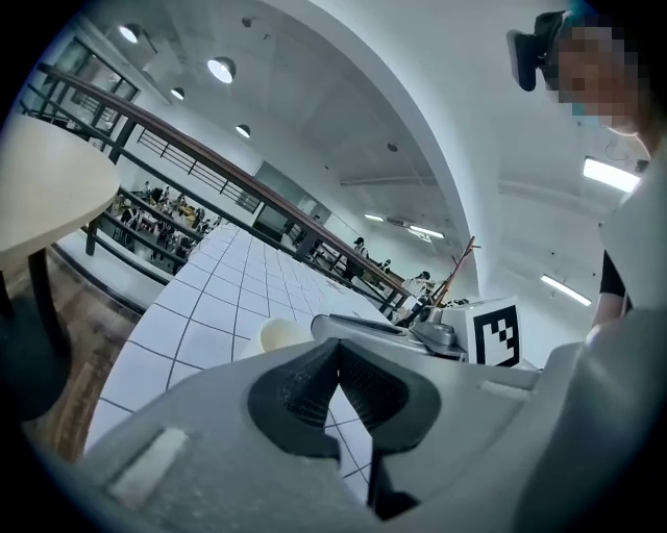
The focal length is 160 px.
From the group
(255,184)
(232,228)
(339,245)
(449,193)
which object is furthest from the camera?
(449,193)

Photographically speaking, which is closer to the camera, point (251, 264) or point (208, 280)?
point (208, 280)

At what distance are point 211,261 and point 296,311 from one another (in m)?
0.235

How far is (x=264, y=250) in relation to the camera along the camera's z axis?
61.1cm

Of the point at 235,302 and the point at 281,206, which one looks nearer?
the point at 235,302

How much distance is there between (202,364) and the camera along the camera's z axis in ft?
0.416

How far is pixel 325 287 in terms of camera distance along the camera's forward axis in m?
0.730

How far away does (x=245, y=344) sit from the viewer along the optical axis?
196 mm

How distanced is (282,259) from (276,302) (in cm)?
34.6

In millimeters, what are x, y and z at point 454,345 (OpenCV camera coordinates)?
(100, 69, 104)

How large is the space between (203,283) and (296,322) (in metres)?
0.206

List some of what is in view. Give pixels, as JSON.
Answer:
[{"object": "cup", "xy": [282, 334]}]

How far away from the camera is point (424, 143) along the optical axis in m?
1.045

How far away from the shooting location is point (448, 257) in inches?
178.17

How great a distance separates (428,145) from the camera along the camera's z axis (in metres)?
1.034

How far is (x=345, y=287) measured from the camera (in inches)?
38.61

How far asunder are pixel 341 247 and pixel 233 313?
2.694 ft

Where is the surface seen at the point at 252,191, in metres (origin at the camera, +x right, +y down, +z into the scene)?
(-0.406, -0.359, 0.686)
